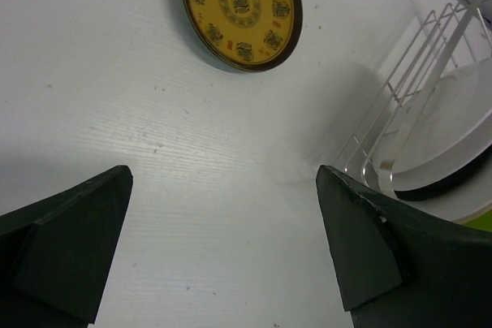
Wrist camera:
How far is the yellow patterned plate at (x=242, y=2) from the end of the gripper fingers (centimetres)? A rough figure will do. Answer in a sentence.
Measured from the fingertips, the yellow patterned plate at (x=242, y=2) is 24 centimeters away.
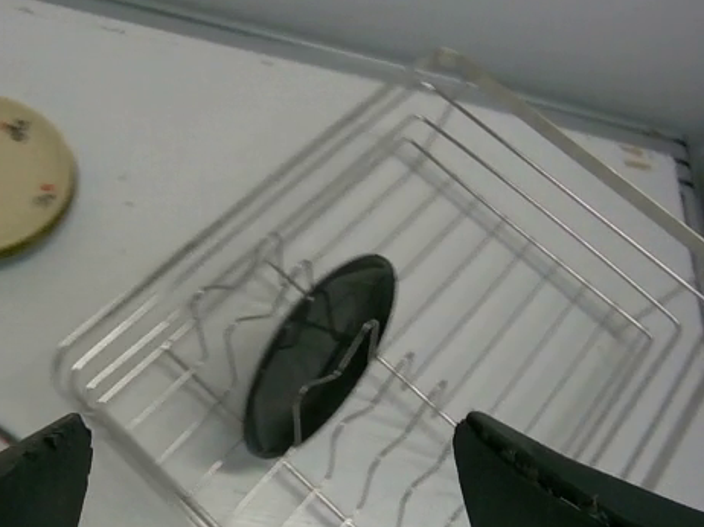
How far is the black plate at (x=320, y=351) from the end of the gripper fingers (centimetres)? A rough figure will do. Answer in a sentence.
Measured from the fingertips, the black plate is 20 centimeters away.
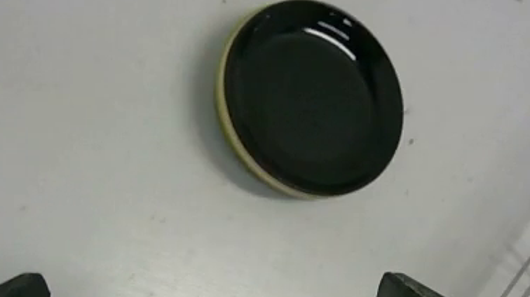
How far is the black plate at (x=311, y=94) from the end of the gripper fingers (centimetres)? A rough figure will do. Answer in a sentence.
Measured from the fingertips, the black plate is 30 centimeters away.
